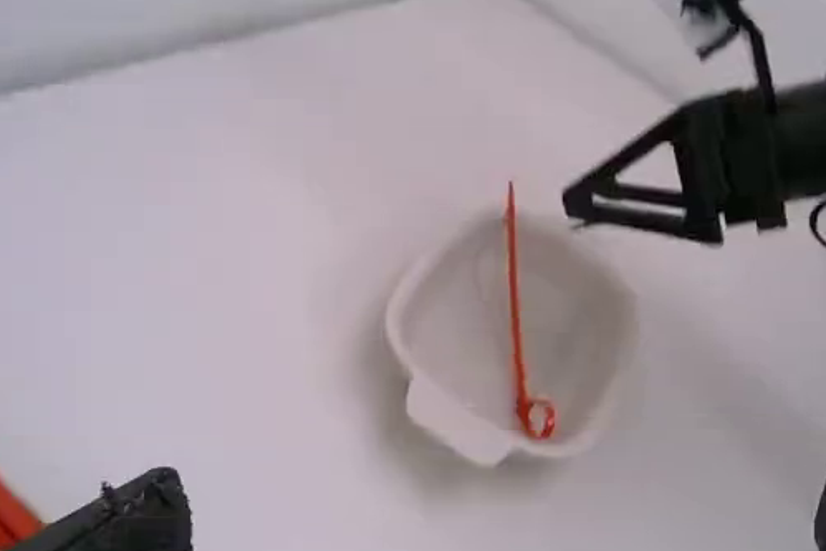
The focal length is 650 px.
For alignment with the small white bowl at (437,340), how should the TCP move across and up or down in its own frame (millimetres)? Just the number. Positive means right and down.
-42, 151
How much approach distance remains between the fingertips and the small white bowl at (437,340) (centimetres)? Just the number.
27.7
